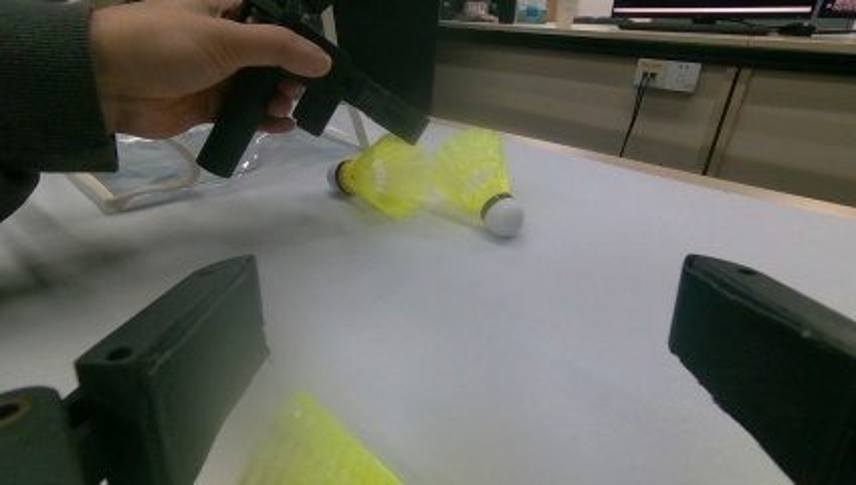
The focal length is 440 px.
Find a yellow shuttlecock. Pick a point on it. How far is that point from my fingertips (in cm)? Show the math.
Where the fingertips would meet: pixel (462, 267), depth: about 11.2 cm
Yellow shuttlecock: pixel (467, 166), depth: about 31.8 cm
Ahead = object depth - fingertip depth = 31.8 - 11.2 = 20.6 cm
Right of the fingertips: about 2.0 cm
Down from the fingertips: about -6.1 cm
Straight-line distance = sqrt(ahead^2 + right^2 + down^2) = sqrt(20.6^2 + 2.0^2 + (-6.1)^2) = 21.6 cm
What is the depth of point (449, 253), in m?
0.287
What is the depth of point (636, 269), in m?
0.272
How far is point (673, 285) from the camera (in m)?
0.257
